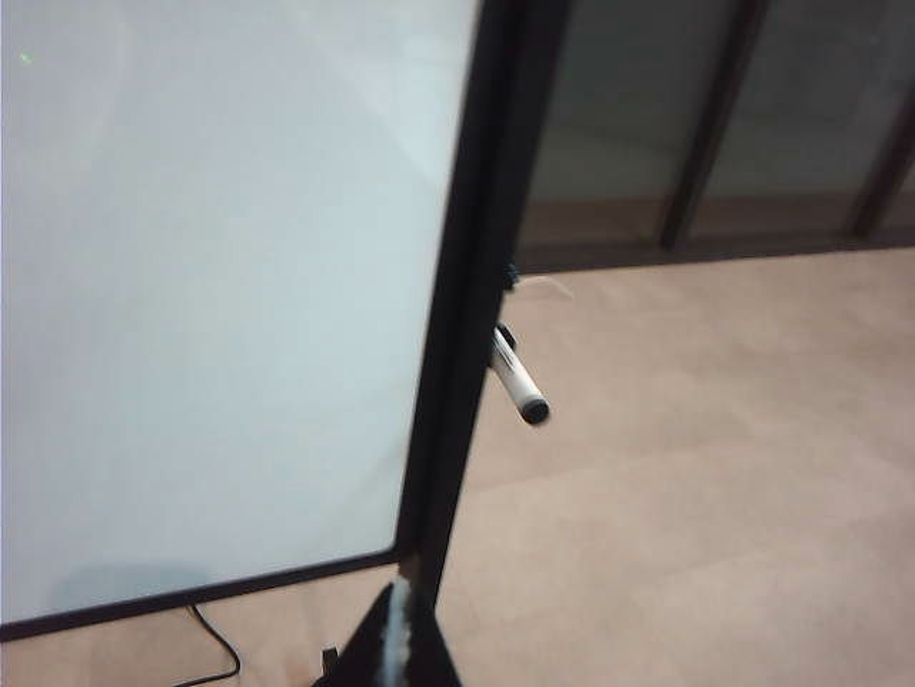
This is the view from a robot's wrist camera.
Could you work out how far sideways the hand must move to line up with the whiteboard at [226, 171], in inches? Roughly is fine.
Left 4 inches.
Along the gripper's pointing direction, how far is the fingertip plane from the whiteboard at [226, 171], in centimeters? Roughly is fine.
20 centimeters.
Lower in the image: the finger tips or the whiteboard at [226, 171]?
The finger tips.
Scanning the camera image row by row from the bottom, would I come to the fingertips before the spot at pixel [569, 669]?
No.
